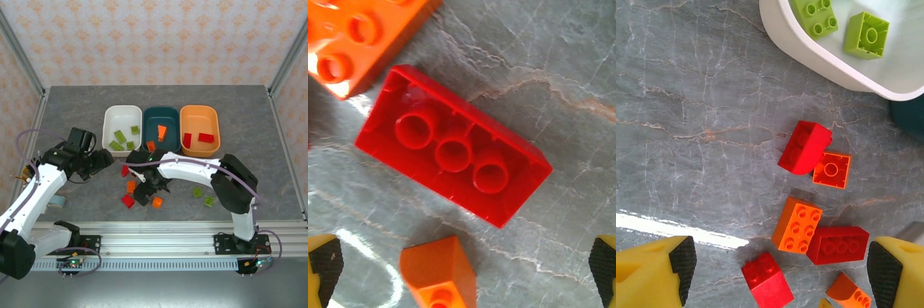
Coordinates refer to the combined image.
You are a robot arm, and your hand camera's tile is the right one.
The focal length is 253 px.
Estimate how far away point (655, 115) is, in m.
0.19
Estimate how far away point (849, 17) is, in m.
0.24
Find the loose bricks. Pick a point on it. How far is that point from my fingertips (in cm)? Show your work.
Where the fingertips would meet: pixel (781, 248), depth: about 9.4 cm
Loose bricks: pixel (797, 223), depth: about 23.6 cm
Ahead = object depth - fingertip depth = 23.6 - 9.4 = 14.2 cm
Right of the fingertips: about 1.7 cm
Down from the fingertips: about 3.0 cm
Total distance = sqrt(ahead^2 + right^2 + down^2) = sqrt(14.2^2 + 1.7^2 + 3.0^2) = 14.6 cm
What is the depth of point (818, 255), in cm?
25.4
